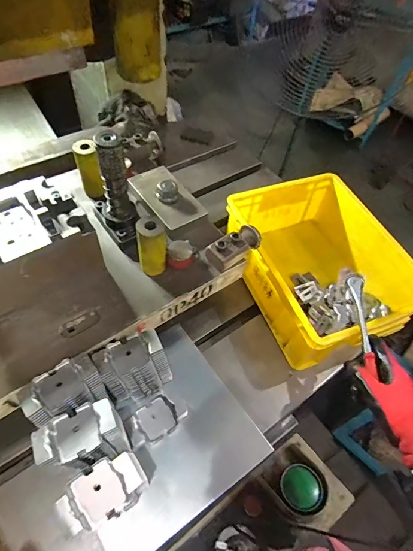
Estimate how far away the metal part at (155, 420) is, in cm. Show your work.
Opposite edges: (130, 439), (185, 404)
Physical size ≈ 10.0 cm
Size in the image = √((185 − 130)² + (439 − 404)²) = 65 px
Focal length ≈ 350 px
Depth = focal length × physical size / size in the image = 350 × 10.0 / 65 = 53.8 cm
